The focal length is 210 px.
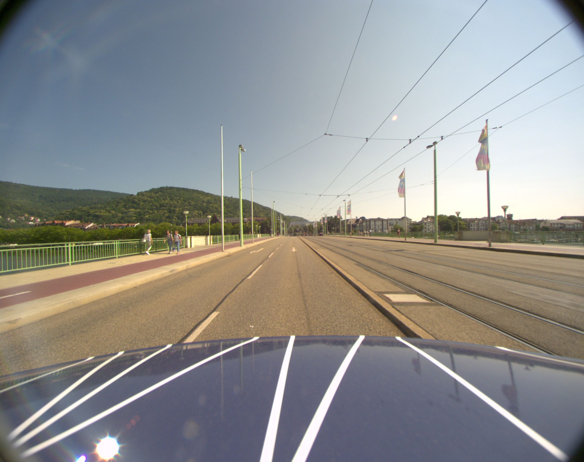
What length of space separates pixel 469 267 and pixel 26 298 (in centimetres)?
1422

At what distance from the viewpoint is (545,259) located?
441 inches

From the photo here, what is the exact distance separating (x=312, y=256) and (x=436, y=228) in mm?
16431

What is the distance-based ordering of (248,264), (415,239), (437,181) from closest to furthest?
(248,264), (437,181), (415,239)

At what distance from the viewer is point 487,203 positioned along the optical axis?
16.0 metres

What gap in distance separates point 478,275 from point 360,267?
3.92 m

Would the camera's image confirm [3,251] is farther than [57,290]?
Yes

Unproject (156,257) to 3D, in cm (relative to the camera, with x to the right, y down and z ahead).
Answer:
(-900, 156, 1345)

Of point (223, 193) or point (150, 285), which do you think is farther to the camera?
point (223, 193)

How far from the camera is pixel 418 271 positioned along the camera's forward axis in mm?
7740

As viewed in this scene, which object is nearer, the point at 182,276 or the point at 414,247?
the point at 182,276

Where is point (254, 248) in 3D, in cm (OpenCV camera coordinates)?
(-416, 165, 2211)

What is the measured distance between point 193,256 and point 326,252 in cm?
909

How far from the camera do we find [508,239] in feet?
62.6

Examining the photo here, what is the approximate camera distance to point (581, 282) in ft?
18.9

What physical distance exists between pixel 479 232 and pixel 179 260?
29549 mm

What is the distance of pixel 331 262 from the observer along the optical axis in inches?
411

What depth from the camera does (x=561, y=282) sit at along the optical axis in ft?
19.0

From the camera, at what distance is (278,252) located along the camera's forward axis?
16675 mm

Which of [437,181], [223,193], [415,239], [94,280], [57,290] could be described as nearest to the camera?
[57,290]

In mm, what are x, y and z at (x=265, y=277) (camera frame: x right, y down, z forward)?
(-1047, 1670, 7825)

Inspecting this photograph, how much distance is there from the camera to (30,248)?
790 centimetres

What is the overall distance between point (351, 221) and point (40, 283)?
175 feet
